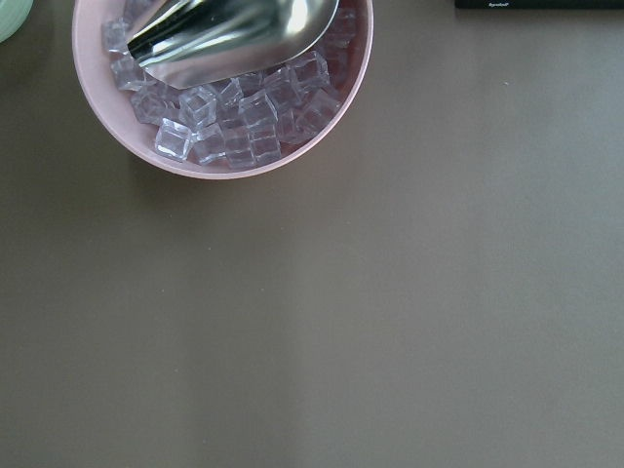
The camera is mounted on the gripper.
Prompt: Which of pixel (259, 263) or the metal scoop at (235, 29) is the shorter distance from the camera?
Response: the metal scoop at (235, 29)

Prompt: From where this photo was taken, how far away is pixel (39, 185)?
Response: 0.405 meters

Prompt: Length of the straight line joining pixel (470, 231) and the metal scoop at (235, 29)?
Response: 0.248 meters

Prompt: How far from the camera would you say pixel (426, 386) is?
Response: 0.389 meters

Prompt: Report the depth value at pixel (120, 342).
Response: 0.399 meters

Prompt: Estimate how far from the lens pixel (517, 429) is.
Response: 0.385 meters

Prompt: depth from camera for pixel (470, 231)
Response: 0.390 meters

